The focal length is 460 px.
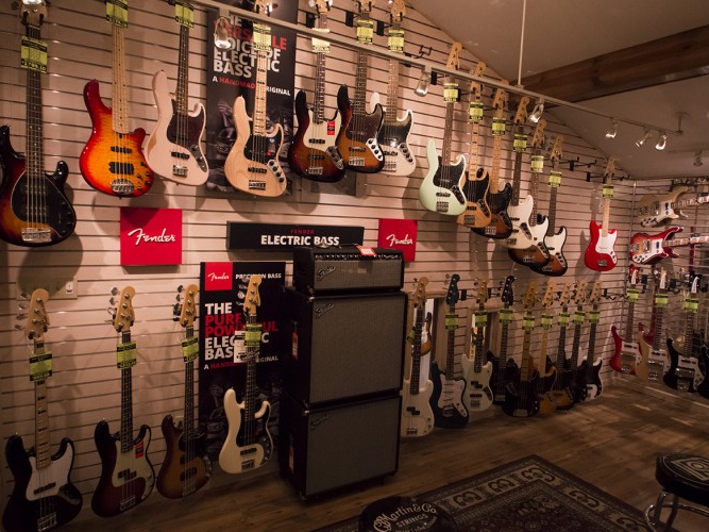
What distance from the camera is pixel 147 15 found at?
2.28 metres

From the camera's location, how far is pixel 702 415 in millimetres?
3994

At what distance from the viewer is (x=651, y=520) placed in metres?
2.36

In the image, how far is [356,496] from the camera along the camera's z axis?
8.56 feet

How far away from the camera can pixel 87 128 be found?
217 cm

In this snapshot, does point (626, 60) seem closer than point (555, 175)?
Yes

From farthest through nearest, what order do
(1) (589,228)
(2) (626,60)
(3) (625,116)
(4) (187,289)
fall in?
1. (1) (589,228)
2. (3) (625,116)
3. (2) (626,60)
4. (4) (187,289)

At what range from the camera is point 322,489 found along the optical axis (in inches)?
97.8

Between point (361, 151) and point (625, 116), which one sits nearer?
point (361, 151)

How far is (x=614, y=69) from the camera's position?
117 inches

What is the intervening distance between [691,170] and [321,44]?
3496 mm

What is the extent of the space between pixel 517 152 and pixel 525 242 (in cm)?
67

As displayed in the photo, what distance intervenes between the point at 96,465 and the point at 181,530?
56 centimetres

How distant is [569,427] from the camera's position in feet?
11.9

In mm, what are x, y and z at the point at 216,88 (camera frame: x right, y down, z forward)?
(-734, -939, 2436)

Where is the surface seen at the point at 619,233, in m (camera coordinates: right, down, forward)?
(2.62, -0.32, 4.60)

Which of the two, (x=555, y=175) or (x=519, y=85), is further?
(x=555, y=175)

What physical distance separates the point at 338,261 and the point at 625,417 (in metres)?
3.07

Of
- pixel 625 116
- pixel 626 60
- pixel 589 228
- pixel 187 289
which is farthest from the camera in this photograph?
pixel 589 228

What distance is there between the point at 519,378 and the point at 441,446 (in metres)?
0.92

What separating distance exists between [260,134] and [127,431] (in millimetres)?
1602

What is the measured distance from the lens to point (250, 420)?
8.19 feet

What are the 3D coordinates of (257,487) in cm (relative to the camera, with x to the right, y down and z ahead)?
(-56, 128, 266)
